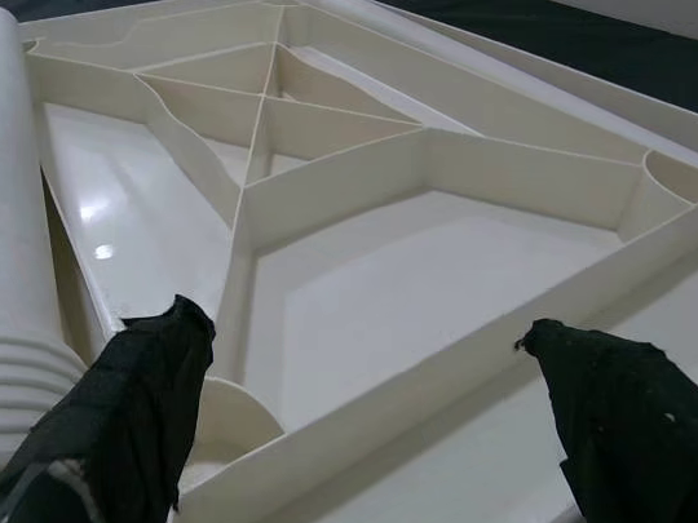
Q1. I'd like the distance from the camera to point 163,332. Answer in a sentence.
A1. Seen from the camera, point 163,332 lies at a depth of 82 mm.

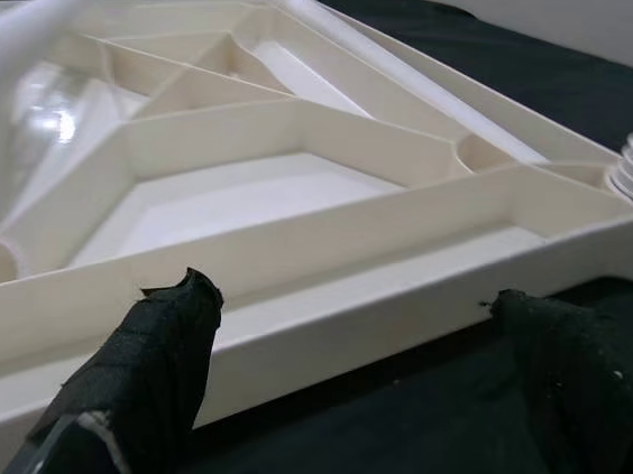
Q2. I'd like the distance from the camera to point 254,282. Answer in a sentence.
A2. Seen from the camera, point 254,282 lies at a depth of 184 mm.

